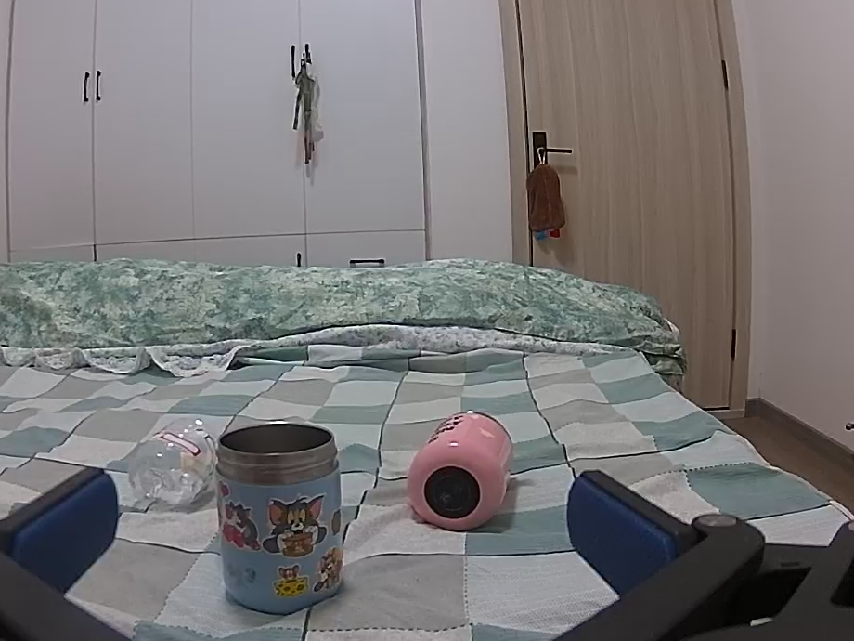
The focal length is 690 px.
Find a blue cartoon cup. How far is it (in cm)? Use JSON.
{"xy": [279, 528], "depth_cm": 37.9}
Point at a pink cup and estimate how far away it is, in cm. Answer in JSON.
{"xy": [458, 470], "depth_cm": 50.0}
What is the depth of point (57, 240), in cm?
243.3
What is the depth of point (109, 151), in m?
2.373
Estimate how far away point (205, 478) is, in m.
0.581
